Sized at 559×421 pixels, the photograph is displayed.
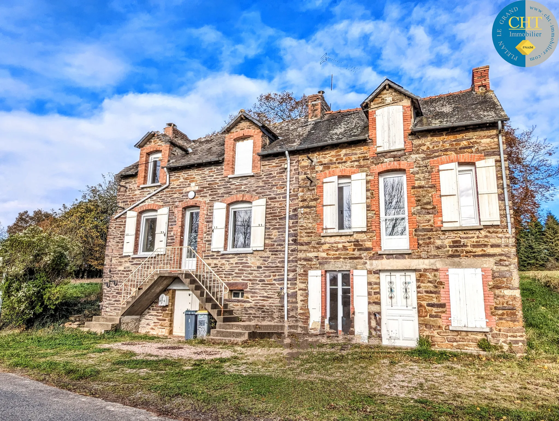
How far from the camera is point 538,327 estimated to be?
10641 mm

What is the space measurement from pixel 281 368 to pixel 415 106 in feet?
27.3

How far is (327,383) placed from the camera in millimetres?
6711

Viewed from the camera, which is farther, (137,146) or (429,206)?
(137,146)

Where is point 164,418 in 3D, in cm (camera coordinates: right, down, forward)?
(-153, 277, 512)

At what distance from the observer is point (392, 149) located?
11.1 m

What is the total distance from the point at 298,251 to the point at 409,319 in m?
3.67

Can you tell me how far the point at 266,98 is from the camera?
2481 centimetres

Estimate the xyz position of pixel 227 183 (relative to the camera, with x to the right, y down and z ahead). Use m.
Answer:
(-1.82, -0.95, 13.52)

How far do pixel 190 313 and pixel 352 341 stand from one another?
5026 millimetres

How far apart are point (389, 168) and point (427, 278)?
319 cm

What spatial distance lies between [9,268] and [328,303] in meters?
10.6

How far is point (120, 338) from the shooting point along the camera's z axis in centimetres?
1187

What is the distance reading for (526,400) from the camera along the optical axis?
19.4 feet

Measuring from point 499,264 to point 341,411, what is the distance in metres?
6.18

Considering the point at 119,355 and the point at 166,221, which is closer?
the point at 119,355

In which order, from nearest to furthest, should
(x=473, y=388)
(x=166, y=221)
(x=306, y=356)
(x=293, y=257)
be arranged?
(x=473, y=388) → (x=306, y=356) → (x=293, y=257) → (x=166, y=221)

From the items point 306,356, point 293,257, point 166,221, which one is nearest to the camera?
point 306,356

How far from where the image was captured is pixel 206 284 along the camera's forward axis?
1281 cm

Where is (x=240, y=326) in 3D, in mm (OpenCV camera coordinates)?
(-1125, 3321, 10977)

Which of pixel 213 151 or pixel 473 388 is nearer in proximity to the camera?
pixel 473 388

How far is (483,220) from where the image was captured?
9.67 meters

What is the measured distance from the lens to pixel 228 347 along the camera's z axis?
1011 centimetres
